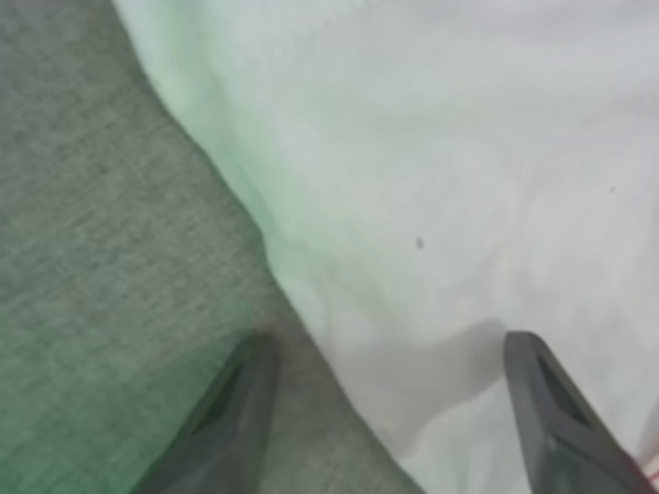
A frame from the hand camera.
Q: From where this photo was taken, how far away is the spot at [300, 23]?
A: 8.7cm.
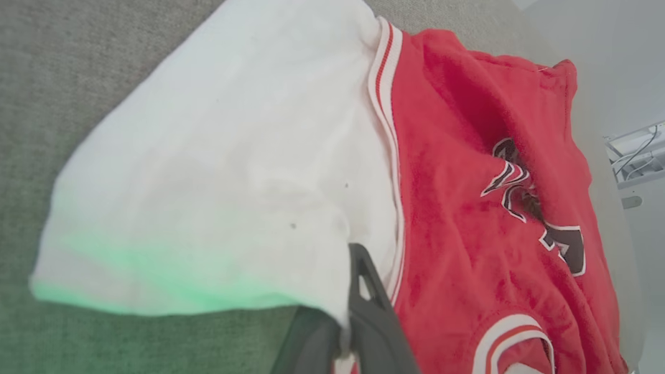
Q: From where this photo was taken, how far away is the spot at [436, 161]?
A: 17.7cm.
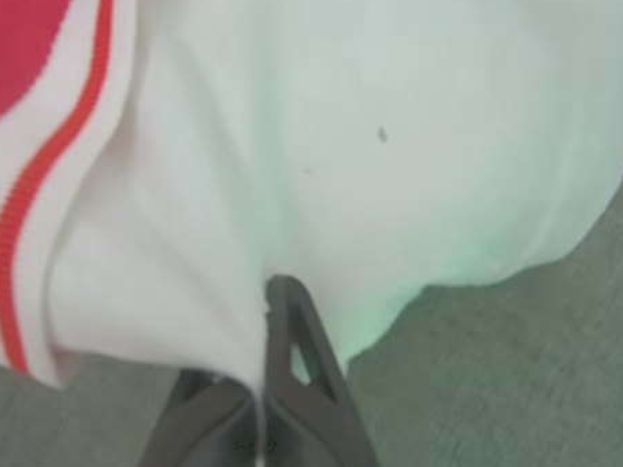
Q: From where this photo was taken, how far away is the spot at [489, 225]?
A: 11.7cm.
